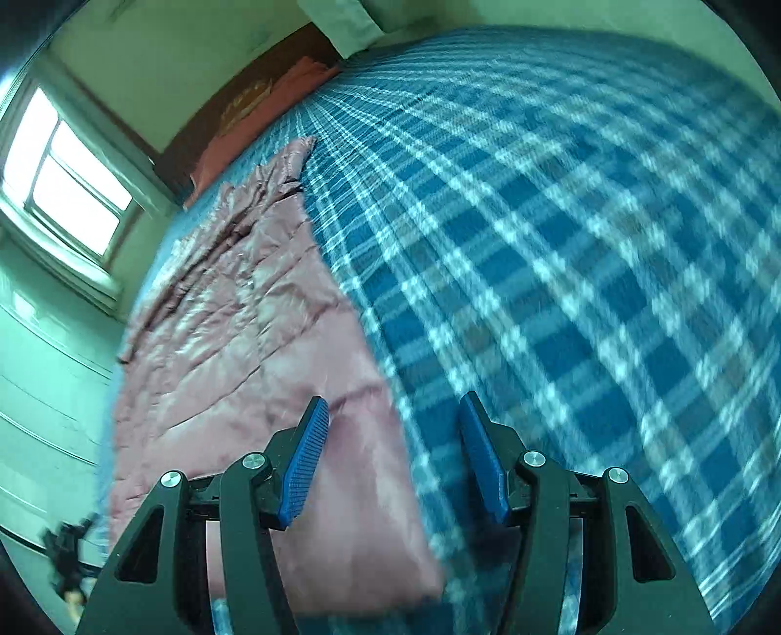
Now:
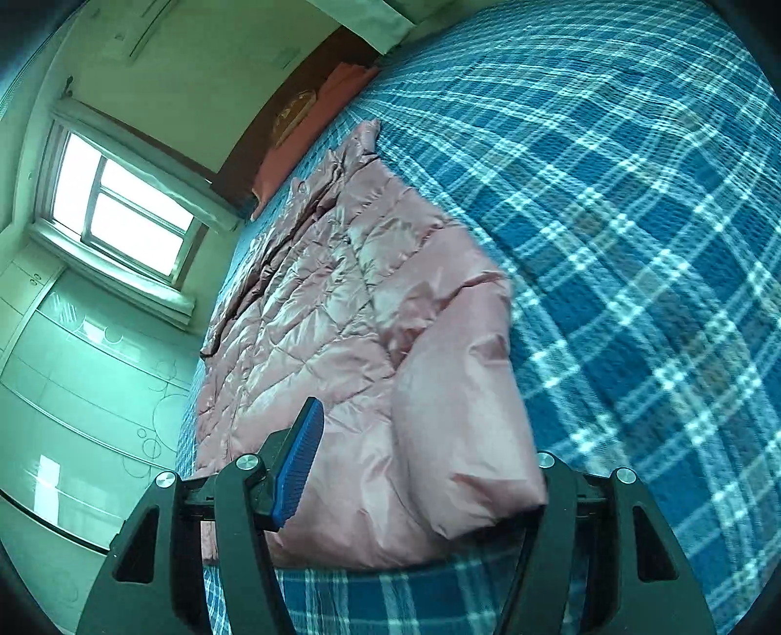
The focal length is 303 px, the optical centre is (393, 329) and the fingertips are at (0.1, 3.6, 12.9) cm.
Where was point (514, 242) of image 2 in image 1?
[399, 340]
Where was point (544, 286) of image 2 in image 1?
[417, 399]
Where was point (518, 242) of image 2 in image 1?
[403, 340]
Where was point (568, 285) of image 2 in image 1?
[441, 405]
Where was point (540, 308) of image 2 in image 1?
[411, 422]
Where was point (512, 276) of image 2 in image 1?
[389, 380]
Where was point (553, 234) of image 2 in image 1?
[439, 341]
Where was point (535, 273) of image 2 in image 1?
[412, 384]
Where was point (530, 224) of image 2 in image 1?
[418, 323]
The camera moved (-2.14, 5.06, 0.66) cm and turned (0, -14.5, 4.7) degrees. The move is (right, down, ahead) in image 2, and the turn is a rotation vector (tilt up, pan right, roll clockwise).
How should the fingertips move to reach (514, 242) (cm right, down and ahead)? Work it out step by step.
Match in image 1: (399, 340)
Lens distortion: too large to triangulate
Depth ≈ 15.1 cm
Right of the camera ≈ 6.6 cm
Down from the camera ≈ -4.8 cm
Offset = (right, down, depth) - fingertips = (6.6, -4.8, 15.1) - (0.1, 3.6, 12.9) = (6.5, -8.4, 2.2) cm
Is that point where the fingertips would close? no
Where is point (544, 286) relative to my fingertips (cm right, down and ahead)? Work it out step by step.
Match in image 1: (417, 399)
Lens distortion: significant, but it mostly cancels in the depth
Without the rotation = (417, 399) rotated by (0, 14.5, -4.7) degrees = (504, 397)
Shift in y = 397 - 286 = 111 px
Pixels from centre = 397 - 329 = 68 px
Depth = (focal length * move down - pixels from centre * move ahead) / shift = (303 * 5.06 - 68 * 0.66) / 111 = (1533.18 - 44.88) / 111 = 1488.3 / 111 = 13.4 cm
Right of the camera ≈ 7.3 cm
Down from the camera ≈ -2.1 cm
Offset = (right, down, depth) - fingertips = (7.3, -2.1, 13.4) - (0.1, 3.6, 12.9) = (7.2, -5.7, 0.5) cm
Is that point where the fingertips would close? no
